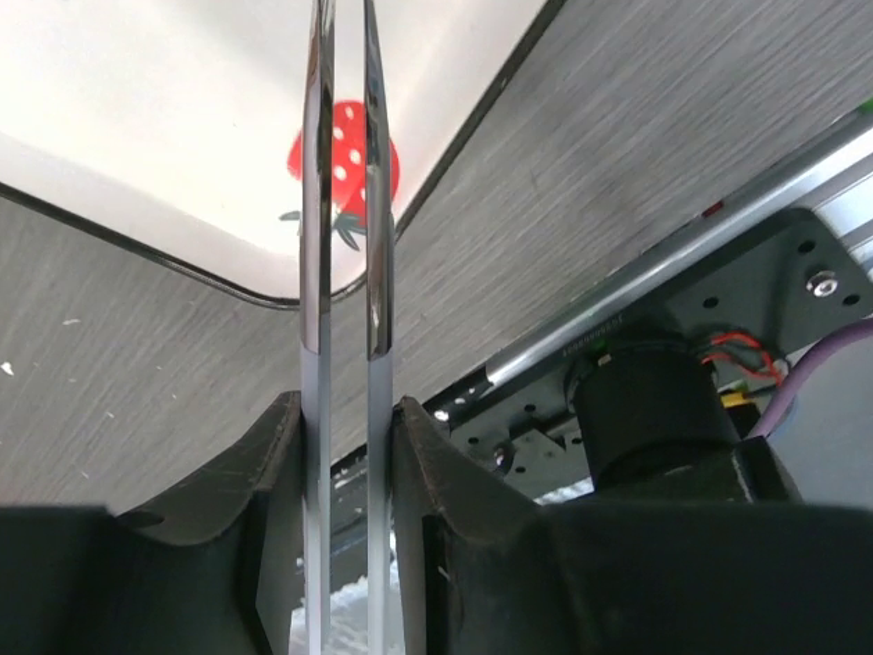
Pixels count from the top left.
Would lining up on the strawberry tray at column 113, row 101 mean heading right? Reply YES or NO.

NO.

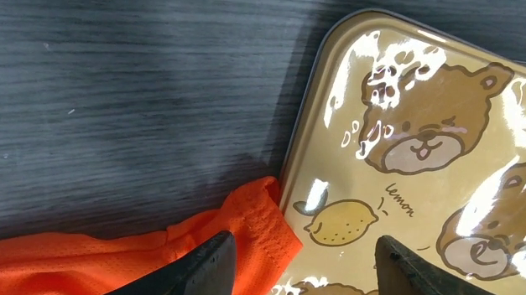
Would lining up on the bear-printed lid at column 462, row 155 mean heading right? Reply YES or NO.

YES.

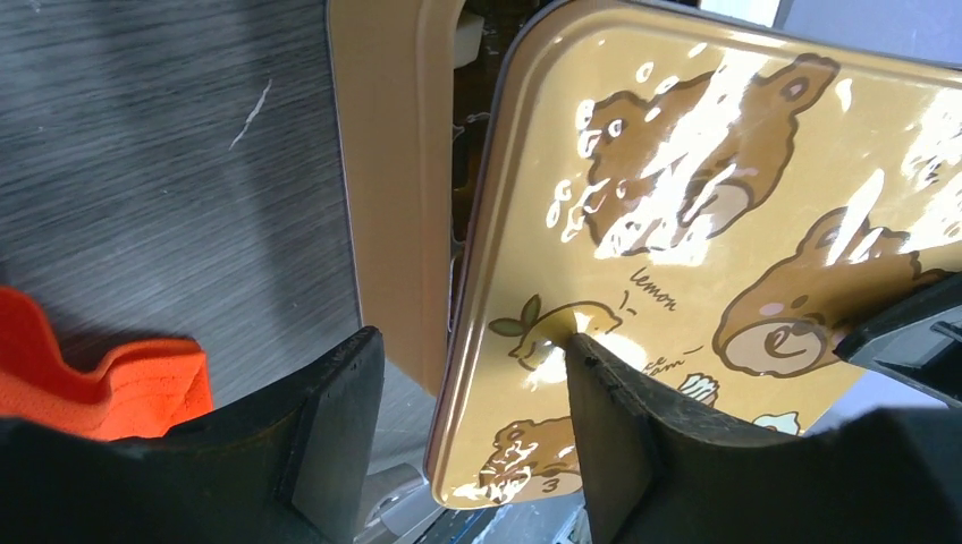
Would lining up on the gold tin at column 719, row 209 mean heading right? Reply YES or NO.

YES.

